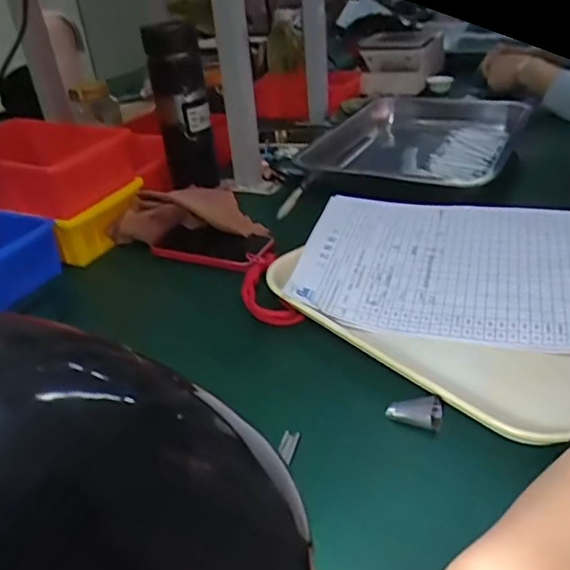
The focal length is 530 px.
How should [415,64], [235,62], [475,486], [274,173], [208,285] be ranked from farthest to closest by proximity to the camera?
[415,64], [274,173], [235,62], [208,285], [475,486]

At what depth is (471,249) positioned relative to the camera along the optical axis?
52.2cm

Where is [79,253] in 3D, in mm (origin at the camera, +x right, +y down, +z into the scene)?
(-229, -35, 596)

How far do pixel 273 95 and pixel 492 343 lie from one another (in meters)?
0.811

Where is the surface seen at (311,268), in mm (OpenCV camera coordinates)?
(26, -16, 517)

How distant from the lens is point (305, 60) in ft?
3.040

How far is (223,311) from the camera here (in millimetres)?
519

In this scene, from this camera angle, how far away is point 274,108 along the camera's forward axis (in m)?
1.093

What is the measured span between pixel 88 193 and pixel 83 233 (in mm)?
81

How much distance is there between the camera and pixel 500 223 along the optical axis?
21.49 inches

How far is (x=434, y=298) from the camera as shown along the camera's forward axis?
471 millimetres

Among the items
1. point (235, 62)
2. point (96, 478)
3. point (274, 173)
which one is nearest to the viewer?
point (96, 478)

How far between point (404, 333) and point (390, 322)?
1.8 cm

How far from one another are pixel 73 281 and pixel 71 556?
0.534 m

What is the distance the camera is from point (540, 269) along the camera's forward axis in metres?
0.475

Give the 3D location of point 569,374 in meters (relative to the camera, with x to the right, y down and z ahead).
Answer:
(0.207, 0.065, 0.387)

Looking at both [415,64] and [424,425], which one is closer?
[424,425]

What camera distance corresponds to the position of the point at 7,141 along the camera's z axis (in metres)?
0.708

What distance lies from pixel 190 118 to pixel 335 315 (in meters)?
0.335

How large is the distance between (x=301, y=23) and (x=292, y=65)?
85 millimetres

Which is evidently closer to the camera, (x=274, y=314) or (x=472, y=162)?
(x=274, y=314)

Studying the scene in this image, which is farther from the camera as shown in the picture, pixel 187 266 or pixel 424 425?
pixel 187 266

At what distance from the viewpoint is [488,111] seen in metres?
0.861
